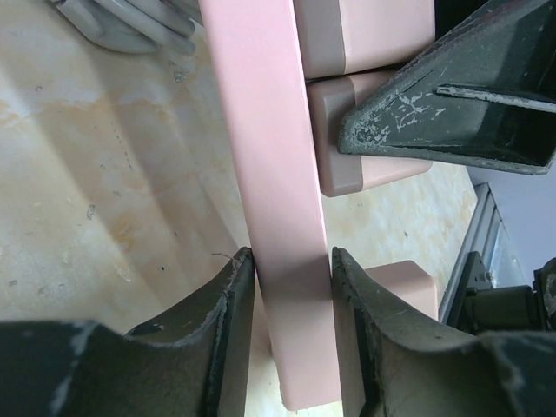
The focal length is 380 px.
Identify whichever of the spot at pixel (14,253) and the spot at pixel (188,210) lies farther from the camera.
Measured from the camera, the farther of the spot at pixel (14,253) and the spot at pixel (188,210) is the spot at pixel (188,210).
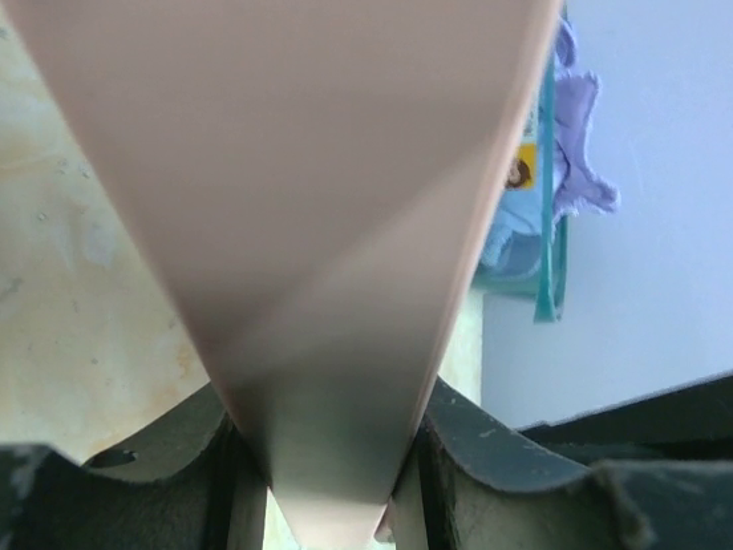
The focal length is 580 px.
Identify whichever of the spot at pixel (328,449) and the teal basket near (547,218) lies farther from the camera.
Measured from the camera, the farther of the spot at pixel (328,449) and the teal basket near (547,218) is the teal basket near (547,218).
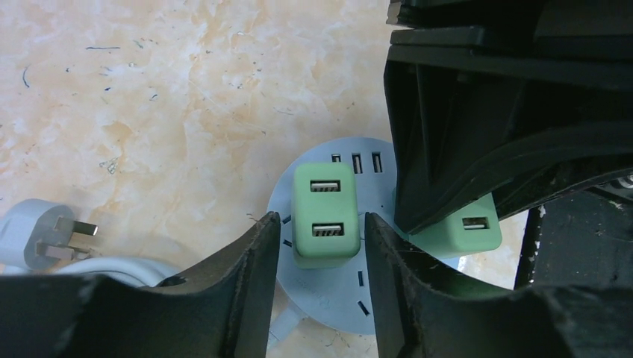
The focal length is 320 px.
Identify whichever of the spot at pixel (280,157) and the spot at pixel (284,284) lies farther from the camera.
Measured from the camera, the farther of the spot at pixel (280,157) and the spot at pixel (284,284) is the spot at pixel (280,157).
